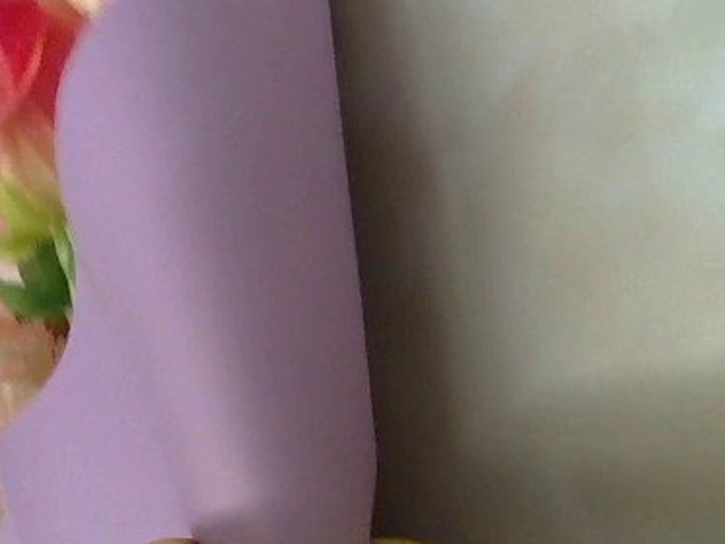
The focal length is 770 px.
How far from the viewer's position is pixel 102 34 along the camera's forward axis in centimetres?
9.1

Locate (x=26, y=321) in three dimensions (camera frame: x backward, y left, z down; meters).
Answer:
(-0.212, 0.097, 0.014)

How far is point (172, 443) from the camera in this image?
9.2cm

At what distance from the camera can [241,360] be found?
0.084 m

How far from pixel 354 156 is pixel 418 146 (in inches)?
0.63

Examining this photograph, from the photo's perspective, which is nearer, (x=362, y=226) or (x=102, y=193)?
(x=102, y=193)

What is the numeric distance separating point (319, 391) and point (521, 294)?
0.093ft

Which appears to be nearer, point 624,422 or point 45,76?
point 624,422

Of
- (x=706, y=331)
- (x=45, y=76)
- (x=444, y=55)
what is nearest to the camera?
(x=706, y=331)

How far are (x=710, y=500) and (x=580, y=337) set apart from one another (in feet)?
0.070

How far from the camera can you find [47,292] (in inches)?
7.42

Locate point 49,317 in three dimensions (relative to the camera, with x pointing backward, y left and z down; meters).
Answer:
(-0.206, 0.087, 0.013)

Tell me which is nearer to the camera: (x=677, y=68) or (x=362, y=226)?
(x=677, y=68)

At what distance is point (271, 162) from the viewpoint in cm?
8.7

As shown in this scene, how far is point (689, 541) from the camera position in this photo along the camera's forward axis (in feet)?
0.263

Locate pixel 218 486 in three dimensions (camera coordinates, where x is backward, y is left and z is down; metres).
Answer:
(-0.085, 0.016, 0.024)

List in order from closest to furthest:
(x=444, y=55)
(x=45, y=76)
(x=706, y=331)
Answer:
(x=706, y=331) < (x=444, y=55) < (x=45, y=76)

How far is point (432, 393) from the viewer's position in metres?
0.111

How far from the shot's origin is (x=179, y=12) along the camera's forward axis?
0.087 metres

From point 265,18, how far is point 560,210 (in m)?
0.041

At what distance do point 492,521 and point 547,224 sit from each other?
0.040 metres

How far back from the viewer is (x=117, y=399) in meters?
0.122

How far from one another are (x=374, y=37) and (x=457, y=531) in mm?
74
